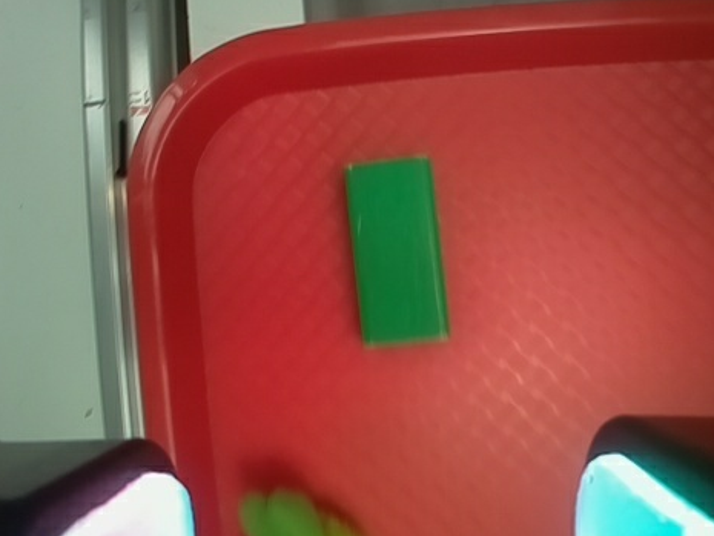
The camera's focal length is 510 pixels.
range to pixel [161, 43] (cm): 20
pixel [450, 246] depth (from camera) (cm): 20
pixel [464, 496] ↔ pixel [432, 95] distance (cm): 16
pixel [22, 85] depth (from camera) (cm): 21
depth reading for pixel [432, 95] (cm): 20
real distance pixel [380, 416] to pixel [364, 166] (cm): 9
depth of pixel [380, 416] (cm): 19
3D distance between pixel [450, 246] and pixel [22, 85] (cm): 19
